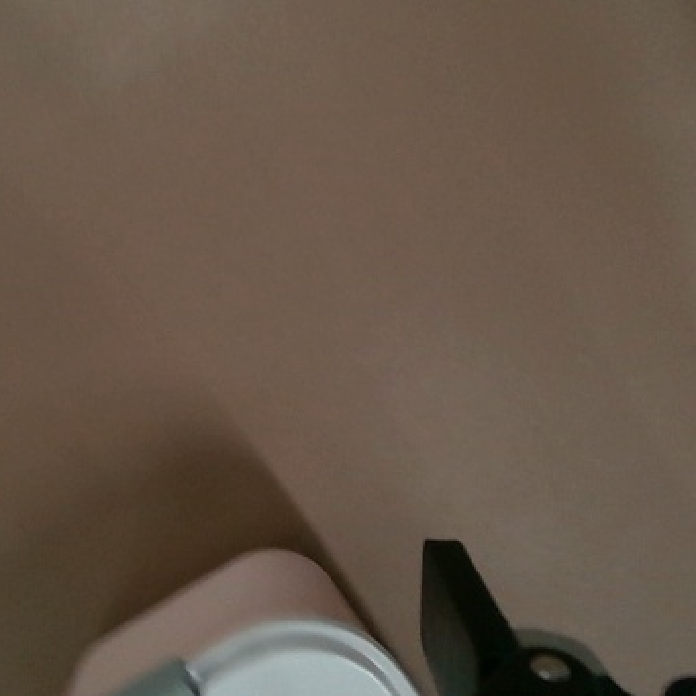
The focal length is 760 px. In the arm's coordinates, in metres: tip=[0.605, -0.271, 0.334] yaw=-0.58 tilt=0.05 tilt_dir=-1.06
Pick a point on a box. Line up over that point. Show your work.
Box: pixel (259, 677)
Going straight down, the gripper lands at: (205, 331)
Error right in the picture ≈ 0.023 m
Error up in the picture ≈ -0.145 m
Picture right, in the arm's axes = (cos(yaw), sin(yaw)) = (cos(-0.58), sin(-0.58)) = (0.836, -0.548)
Picture up, in the arm's axes = (-sin(yaw), cos(yaw)) = (0.548, 0.836)
Move = error right · picture right + error up · picture up = 0.023 · (0.836, -0.548) + (-0.145) · (0.548, 0.836) = (-0.060, -0.134) m
New position = tip + move = (0.605, -0.271) + (-0.060, -0.134) = (0.545, -0.405) m
Length of the move = √((-0.060)² + (-0.134)²) = 0.147 m
Lined up to begin with (within 0.02 m)? 0.147 ≥ 0.02, so no
